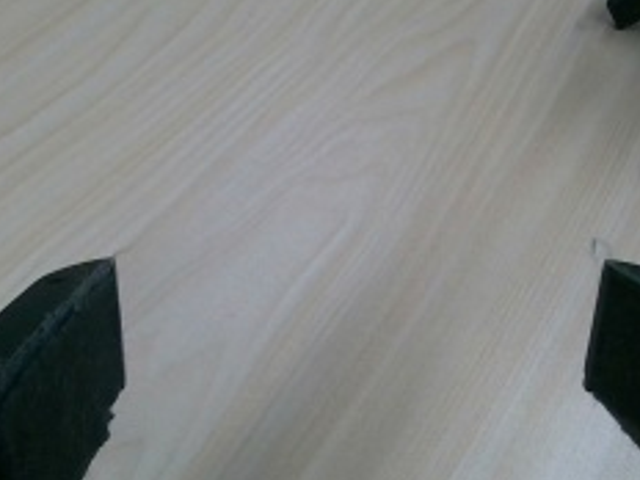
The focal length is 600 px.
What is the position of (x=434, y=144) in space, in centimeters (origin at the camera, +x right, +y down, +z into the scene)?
(5.0, -4.2, 26.8)

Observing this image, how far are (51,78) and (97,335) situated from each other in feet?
0.720

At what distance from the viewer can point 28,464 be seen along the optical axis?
0.222 feet

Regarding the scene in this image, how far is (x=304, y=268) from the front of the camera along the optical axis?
230 mm

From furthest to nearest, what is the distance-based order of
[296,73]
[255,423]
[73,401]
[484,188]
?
[296,73], [484,188], [255,423], [73,401]

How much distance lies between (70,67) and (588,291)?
0.243 metres

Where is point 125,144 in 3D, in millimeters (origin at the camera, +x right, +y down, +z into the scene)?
(-82, -40, 252)

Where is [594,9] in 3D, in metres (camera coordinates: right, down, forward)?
(0.147, -0.123, 0.326)

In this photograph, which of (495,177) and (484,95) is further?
(484,95)

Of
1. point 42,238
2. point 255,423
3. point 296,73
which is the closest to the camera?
point 255,423

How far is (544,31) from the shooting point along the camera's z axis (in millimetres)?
314

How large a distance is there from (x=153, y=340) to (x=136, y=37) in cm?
15.5

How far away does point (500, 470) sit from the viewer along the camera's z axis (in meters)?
0.199

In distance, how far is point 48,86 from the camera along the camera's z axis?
10.42 inches

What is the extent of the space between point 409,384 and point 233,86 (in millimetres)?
154

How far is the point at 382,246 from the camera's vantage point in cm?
23.8

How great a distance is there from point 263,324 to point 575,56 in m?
0.212

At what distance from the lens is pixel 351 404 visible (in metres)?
0.205

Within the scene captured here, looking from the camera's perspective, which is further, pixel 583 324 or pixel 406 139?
pixel 406 139

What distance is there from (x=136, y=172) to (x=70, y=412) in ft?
0.592

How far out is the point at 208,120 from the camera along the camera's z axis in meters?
0.263

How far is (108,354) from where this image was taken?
9.0 cm

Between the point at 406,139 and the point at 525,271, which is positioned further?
the point at 406,139
